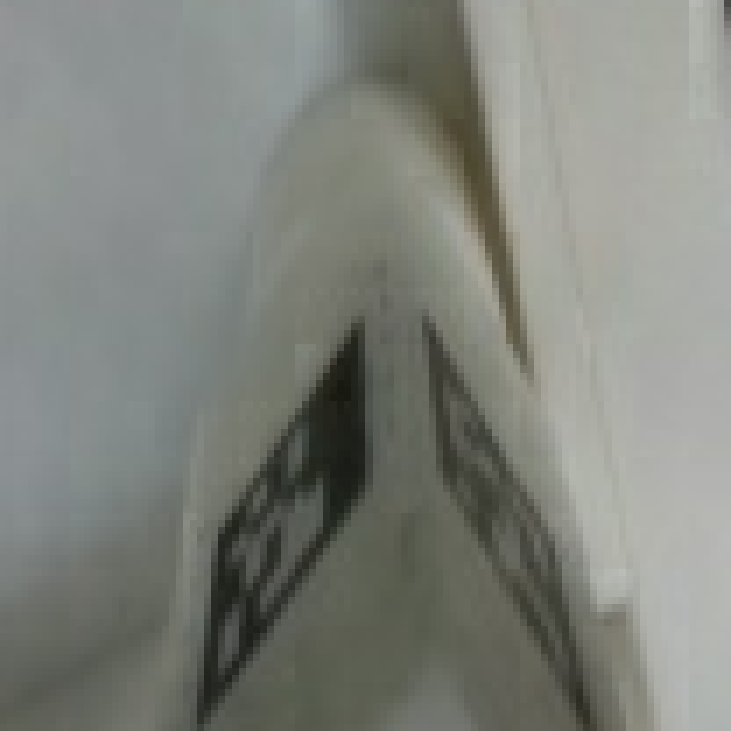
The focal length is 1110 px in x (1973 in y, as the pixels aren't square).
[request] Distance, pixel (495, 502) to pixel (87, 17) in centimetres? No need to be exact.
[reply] 8 centimetres
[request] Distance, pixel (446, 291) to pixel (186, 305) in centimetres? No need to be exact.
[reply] 6 centimetres
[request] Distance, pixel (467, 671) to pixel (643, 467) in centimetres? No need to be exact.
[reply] 8 centimetres
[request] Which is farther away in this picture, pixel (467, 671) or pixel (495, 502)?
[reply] pixel (495, 502)
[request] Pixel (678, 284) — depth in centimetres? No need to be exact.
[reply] 14 centimetres
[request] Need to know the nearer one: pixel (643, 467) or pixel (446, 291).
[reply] pixel (446, 291)
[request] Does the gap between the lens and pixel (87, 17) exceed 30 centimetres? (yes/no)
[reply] no
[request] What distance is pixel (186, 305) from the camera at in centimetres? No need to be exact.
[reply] 16 centimetres
